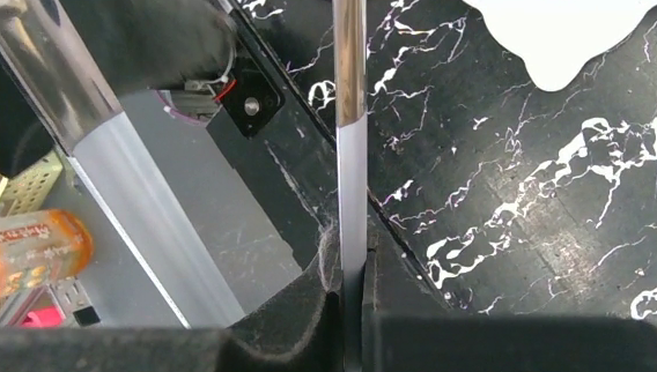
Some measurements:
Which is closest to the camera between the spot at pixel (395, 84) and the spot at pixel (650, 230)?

The spot at pixel (650, 230).

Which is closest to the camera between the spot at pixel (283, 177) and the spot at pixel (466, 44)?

The spot at pixel (466, 44).

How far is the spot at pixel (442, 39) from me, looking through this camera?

450 millimetres.

